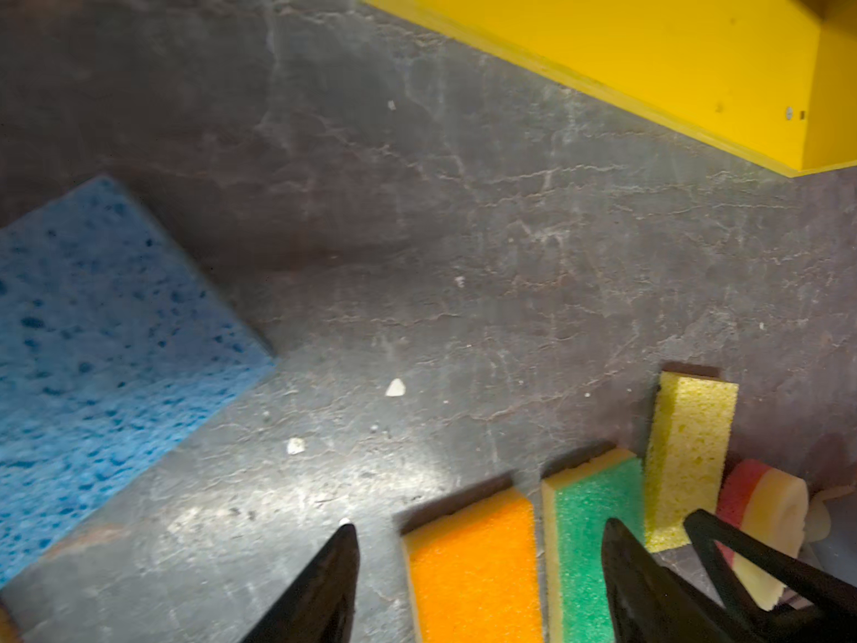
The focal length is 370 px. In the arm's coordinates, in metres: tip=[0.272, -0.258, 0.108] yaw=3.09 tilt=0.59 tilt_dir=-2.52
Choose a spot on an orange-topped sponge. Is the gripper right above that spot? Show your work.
Orange-topped sponge: pixel (471, 554)
Going straight down, the gripper lands at: (382, 421)
Gap right in the image ≈ 0.038 m
Gap up in the image ≈ -0.065 m
Image right, in the arm's axes = (cos(yaw), sin(yaw)) = (cos(3.09), sin(3.09)) = (-0.999, 0.052)
Image up, in the arm's axes = (-sin(yaw), cos(yaw)) = (-0.052, -0.999)
Move = gap right × image right + gap up × image up = 0.038 × (-0.999, 0.052) + (-0.065) × (-0.052, -0.999) = (-0.035, 0.067) m
Goal = tip + move = (0.272, -0.258) + (-0.035, 0.067) = (0.237, -0.191) m
Distance to move = √((-0.035)² + 0.067²) = 0.076 m
Lined up (within 0.02 m)? 0.076 ≥ 0.02, so no
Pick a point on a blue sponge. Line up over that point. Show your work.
Blue sponge: pixel (103, 351)
Going straight down, the gripper lands at: (382, 421)
Gap right in the image ≈ -0.091 m
Gap up in the image ≈ 0.042 m
Image right, in the arm's axes = (cos(yaw), sin(yaw)) = (cos(3.09), sin(3.09)) = (-0.999, 0.052)
Image up, in the arm's axes = (-sin(yaw), cos(yaw)) = (-0.052, -0.999)
Move = gap right × image right + gap up × image up = -0.091 × (-0.999, 0.052) + 0.042 × (-0.052, -0.999) = (0.089, -0.047) m
Goal = tip + move = (0.272, -0.258) + (0.089, -0.047) = (0.361, -0.305) m
Distance to move = √(0.089² + (-0.047)²) = 0.101 m
Lined up before moving (within 0.02 m)? 0.101 ≥ 0.02, so no
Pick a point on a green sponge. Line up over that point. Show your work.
Green sponge: pixel (597, 491)
Going straight down, the gripper lands at: (382, 421)
Gap right in the image ≈ 0.123 m
Gap up in the image ≈ -0.056 m
Image right, in the arm's axes = (cos(yaw), sin(yaw)) = (cos(3.09), sin(3.09)) = (-0.999, 0.052)
Image up, in the arm's axes = (-sin(yaw), cos(yaw)) = (-0.052, -0.999)
Move = gap right × image right + gap up × image up = 0.123 × (-0.999, 0.052) + (-0.056) × (-0.052, -0.999) = (-0.120, 0.062) m
Goal = tip + move = (0.272, -0.258) + (-0.120, 0.062) = (0.152, -0.196) m
Distance to move = √((-0.120)² + 0.062²) = 0.135 m
Lined up before moving (within 0.02 m)? 0.135 ≥ 0.02, so no
